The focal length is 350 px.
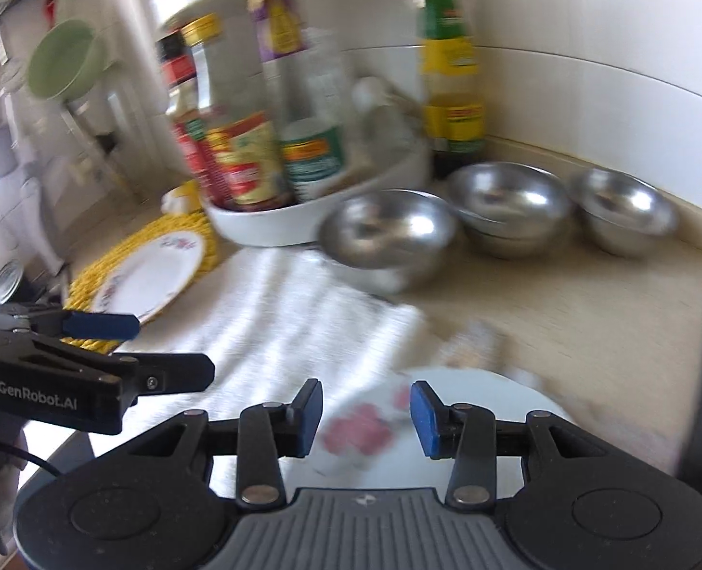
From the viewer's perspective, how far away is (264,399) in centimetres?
24.5

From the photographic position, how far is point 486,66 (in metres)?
0.36

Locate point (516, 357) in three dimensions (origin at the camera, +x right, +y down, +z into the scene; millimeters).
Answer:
(118, 51, 233)

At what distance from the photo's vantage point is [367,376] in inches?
9.30

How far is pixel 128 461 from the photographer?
57mm

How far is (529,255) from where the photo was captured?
0.927 ft

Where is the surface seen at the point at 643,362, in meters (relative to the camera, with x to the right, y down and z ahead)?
(0.218, 0.055, 0.197)

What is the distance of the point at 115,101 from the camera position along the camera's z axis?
42.2 centimetres

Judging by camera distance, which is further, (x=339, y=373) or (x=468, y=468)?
(x=339, y=373)

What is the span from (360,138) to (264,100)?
0.364 feet

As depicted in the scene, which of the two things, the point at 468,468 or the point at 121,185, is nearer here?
the point at 468,468

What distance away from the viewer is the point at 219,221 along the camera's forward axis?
0.40 meters

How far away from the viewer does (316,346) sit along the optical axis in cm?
27.4

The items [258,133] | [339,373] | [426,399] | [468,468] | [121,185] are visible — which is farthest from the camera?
[121,185]

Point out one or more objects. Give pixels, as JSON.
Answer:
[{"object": "floral plate", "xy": [458, 396]}]

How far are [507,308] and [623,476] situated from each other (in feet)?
0.76

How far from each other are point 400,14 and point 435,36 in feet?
0.45

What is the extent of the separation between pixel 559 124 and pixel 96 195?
867 millimetres
